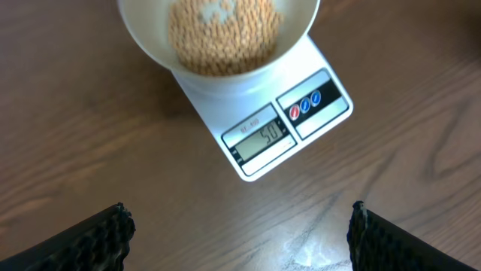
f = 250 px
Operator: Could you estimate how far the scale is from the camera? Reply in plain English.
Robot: 10.6 inches, roughly.
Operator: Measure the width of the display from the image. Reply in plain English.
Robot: 0.8 inches wide.
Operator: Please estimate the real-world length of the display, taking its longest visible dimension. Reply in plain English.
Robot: 2.0 inches or so.
